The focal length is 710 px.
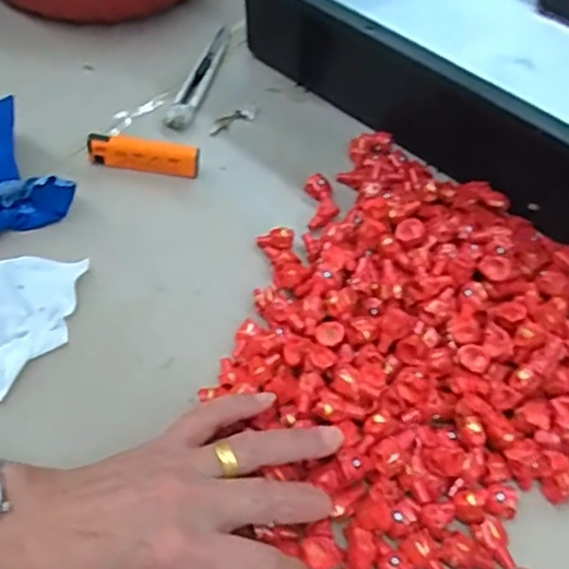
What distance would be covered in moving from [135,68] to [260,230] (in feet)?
0.654

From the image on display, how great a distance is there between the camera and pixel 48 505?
12.87 inches

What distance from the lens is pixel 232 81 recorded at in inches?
22.89

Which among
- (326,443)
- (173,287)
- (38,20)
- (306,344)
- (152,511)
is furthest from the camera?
(38,20)

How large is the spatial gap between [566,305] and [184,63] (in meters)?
0.350

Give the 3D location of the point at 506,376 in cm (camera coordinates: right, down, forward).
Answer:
(12.6, 5.2, 41.1)

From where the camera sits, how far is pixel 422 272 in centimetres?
44.1

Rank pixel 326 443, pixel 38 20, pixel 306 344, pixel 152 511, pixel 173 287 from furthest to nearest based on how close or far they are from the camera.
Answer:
pixel 38 20, pixel 173 287, pixel 306 344, pixel 326 443, pixel 152 511

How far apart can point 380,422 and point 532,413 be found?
91 mm

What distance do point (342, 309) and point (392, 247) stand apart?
57 mm

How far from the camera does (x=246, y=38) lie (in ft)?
2.065

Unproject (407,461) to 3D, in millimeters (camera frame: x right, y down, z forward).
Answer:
(63, 91, 373)

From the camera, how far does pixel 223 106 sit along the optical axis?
55.9 cm

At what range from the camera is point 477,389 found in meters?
0.402

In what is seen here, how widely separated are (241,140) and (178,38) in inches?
5.13

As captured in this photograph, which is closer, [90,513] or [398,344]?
[90,513]

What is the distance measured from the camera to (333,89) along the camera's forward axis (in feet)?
1.864

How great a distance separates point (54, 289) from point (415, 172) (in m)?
0.266

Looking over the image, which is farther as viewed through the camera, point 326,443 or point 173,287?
point 173,287

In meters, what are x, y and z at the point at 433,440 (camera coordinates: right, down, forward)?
(0.081, 0.085, 0.395)

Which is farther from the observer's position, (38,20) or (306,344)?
(38,20)

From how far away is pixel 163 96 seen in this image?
0.560 metres

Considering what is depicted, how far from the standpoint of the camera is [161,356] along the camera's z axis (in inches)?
16.48
